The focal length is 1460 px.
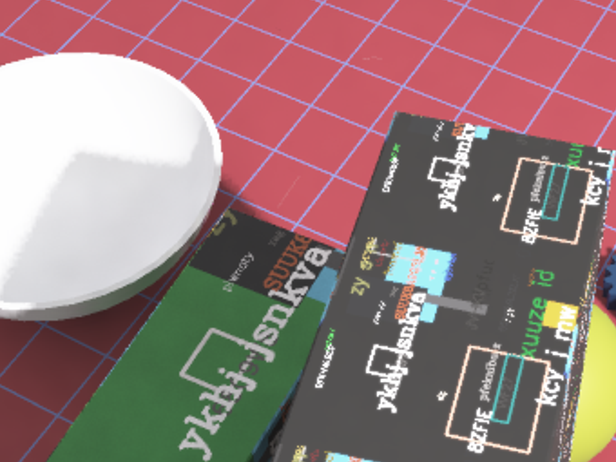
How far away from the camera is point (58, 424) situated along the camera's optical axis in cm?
60.3

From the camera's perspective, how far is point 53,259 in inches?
25.62

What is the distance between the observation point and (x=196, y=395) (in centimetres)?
52.2

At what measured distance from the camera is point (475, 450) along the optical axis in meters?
0.34

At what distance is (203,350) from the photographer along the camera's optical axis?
53.4 centimetres

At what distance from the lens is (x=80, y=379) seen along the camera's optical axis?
0.62 metres

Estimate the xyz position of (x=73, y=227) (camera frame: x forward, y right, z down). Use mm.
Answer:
(662, -104, -2)

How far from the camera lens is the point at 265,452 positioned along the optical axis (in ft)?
1.70

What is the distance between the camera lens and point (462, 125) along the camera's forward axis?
1.319 feet

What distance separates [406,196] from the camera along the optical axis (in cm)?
38.7
